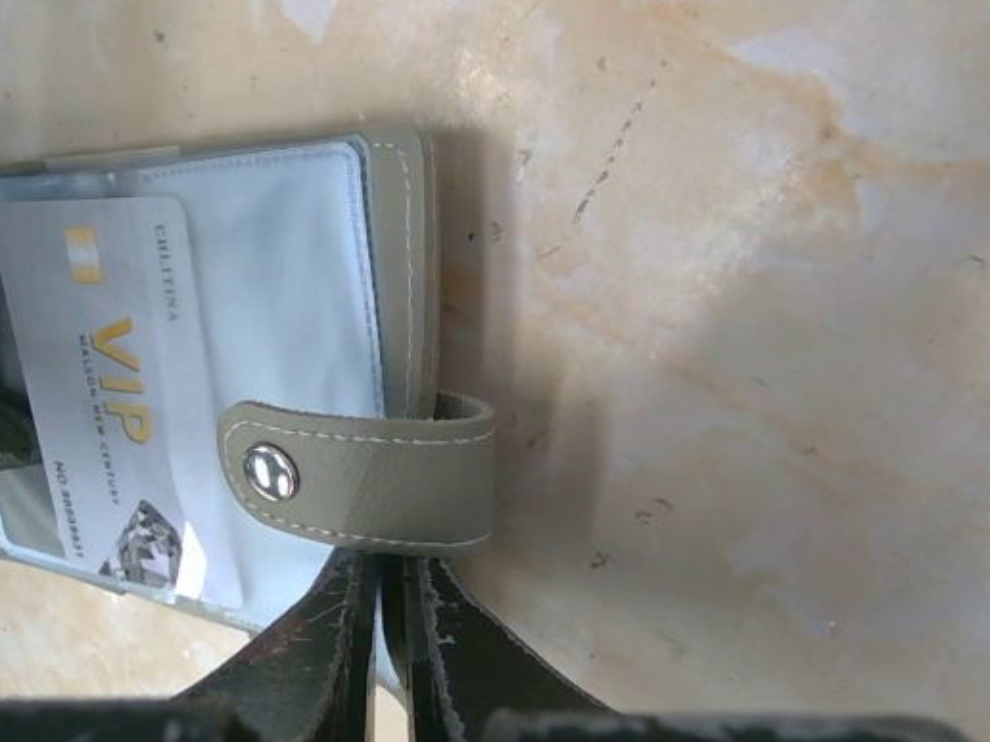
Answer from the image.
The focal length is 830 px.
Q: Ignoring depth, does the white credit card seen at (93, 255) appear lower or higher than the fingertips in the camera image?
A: In the camera image, the white credit card seen at (93, 255) appears higher than the fingertips.
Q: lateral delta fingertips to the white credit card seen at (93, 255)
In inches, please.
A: Estimate: 2.4 inches to the left.
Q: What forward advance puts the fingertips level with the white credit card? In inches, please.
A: Still 2.0 inches.
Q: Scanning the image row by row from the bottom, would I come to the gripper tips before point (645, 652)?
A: No.
